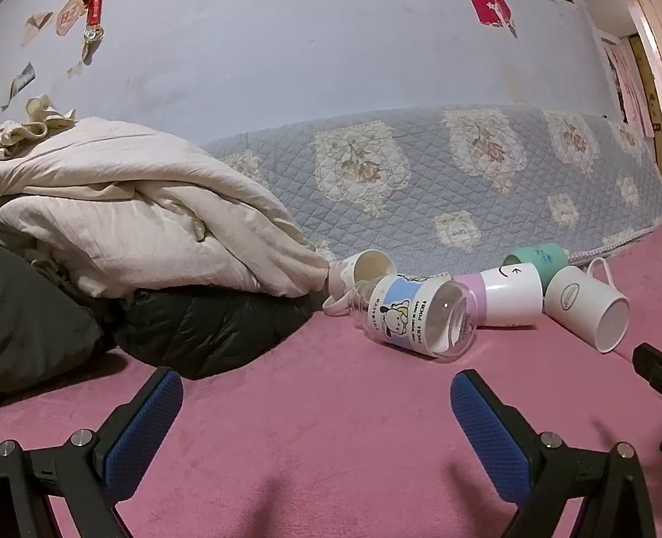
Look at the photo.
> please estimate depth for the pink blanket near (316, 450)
0.192 metres
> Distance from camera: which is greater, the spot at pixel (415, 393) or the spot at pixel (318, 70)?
the spot at pixel (318, 70)
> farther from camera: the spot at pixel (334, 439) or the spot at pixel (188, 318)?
the spot at pixel (188, 318)
